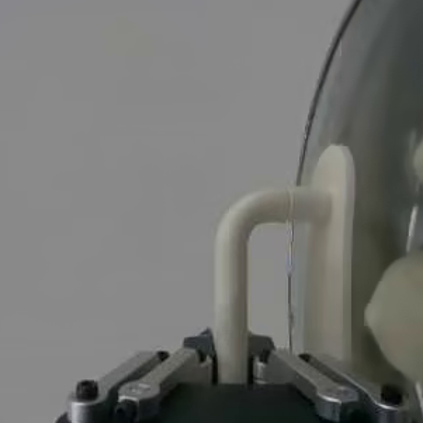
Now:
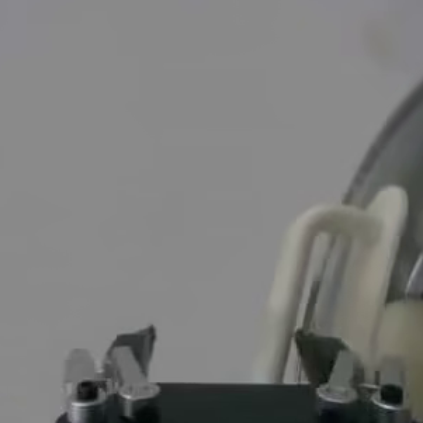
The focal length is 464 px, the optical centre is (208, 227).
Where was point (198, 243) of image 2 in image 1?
[181, 234]
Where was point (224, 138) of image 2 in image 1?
[176, 114]
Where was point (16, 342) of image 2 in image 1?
[22, 388]
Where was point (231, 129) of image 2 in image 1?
[181, 102]
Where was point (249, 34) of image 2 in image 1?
out of view
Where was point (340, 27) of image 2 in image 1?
out of view
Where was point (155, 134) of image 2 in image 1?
[101, 130]
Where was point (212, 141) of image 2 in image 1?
[165, 120]
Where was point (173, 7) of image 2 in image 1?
out of view
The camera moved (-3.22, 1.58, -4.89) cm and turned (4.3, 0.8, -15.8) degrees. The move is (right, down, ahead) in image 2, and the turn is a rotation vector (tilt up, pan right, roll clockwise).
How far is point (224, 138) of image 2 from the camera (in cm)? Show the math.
Match in image 1: (176, 114)
Lens distortion: small
With the camera's turn undone = (176, 114) rotated by (-4.3, -0.8, 15.8) degrees = (197, 145)
Disparity in x = 197 − 224 = -27 px
Pixels from centre = 197 − 208 = -11 px
Depth = (focal length × move right − pixels from centre × move ahead) ÷ disparity = (464 × (-3.22) − (-11) × (-4.89)) ÷ (-27) = (-1494.08 − 53.79) ÷ (-27) = -1547.87 ÷ (-27) = 57.3 cm
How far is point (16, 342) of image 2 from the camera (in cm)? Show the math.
Match in image 1: (22, 388)
Lens distortion: small
With the camera's turn undone = (22, 388) rotated by (-4.3, -0.8, 15.8) degrees = (-33, 369)
Disparity in x = -33 − 16 = -49 px
Pixels from centre = -33 − 208 = -241 px
Depth = (focal length × move right − pixels from centre × move ahead) ÷ disparity = (464 × (-3.22) − (-241) × (-4.89)) ÷ (-49) = (-1494.08 − 1178.49) ÷ (-49) = -2672.57 ÷ (-49) = 54.5 cm
